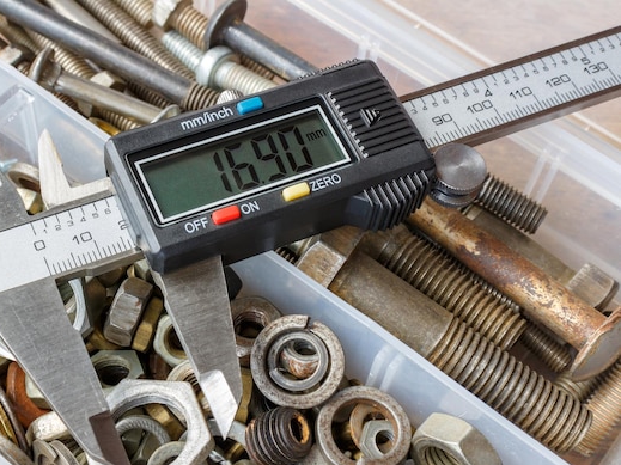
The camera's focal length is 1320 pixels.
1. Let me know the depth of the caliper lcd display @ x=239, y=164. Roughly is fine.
About 12in from the camera.
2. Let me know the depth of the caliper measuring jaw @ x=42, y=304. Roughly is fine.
About 12in from the camera.
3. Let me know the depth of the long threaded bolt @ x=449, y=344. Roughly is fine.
About 13in from the camera.
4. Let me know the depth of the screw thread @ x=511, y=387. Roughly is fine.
About 13in from the camera.
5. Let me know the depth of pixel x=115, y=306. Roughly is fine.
About 13in from the camera.
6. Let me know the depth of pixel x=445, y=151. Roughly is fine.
About 13in from the camera.
